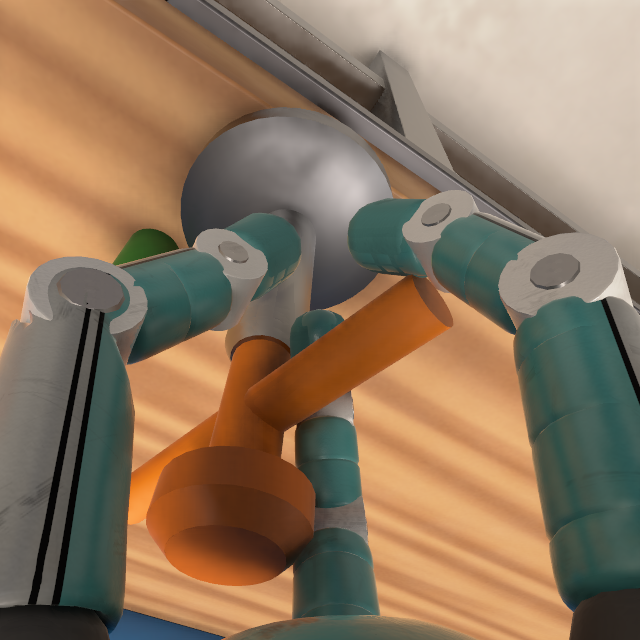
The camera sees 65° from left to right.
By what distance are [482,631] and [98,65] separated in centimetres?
63.2

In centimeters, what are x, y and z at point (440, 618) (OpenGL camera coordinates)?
(13.0, -32.2, -53.8)

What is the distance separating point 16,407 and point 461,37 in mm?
1060

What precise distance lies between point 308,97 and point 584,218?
42.10 inches

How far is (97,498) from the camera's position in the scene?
0.189 ft

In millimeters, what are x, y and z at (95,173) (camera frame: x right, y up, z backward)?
(-110, 72, -244)

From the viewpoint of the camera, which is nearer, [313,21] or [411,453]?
[411,453]

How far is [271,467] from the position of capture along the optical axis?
0.373 feet

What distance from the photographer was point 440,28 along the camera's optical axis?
0.919m

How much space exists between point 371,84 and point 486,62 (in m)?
0.348

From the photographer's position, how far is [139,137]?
0.232 m

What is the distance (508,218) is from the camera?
305mm

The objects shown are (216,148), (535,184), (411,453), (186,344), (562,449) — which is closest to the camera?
(562,449)

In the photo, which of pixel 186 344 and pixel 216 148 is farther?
pixel 186 344

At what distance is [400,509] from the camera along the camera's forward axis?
413 millimetres

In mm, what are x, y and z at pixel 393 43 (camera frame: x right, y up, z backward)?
(138, 519, -937)

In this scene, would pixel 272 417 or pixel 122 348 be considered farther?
pixel 272 417

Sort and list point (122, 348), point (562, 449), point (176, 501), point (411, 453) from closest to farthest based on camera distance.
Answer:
point (562, 449) < point (122, 348) < point (176, 501) < point (411, 453)

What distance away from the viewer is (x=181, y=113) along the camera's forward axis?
0.738 ft

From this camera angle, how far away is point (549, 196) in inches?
43.65

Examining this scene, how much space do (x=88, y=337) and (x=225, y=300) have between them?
0.107 feet

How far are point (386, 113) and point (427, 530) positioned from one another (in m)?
0.515

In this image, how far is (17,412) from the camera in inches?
2.39
